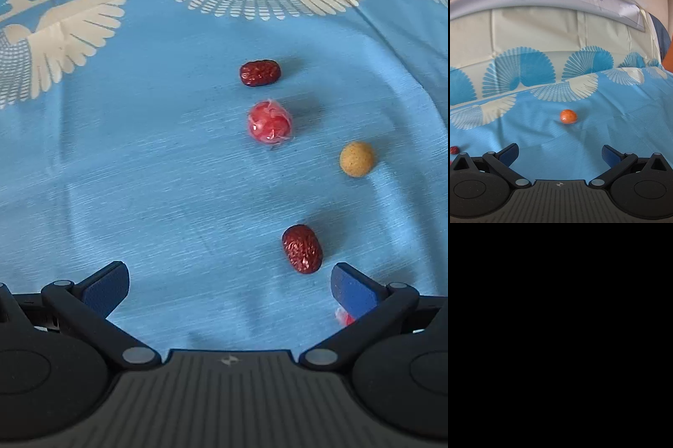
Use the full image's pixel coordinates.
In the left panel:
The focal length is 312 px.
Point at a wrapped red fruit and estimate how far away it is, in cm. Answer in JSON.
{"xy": [268, 122], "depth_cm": 20.3}
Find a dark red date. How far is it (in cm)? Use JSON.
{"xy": [302, 249], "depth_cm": 18.2}
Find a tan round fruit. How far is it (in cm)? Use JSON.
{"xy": [356, 158], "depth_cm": 20.1}
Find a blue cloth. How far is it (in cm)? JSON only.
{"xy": [116, 182], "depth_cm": 21.7}
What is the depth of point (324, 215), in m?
0.203
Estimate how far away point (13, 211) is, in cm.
21.2
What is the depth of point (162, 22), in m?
0.273
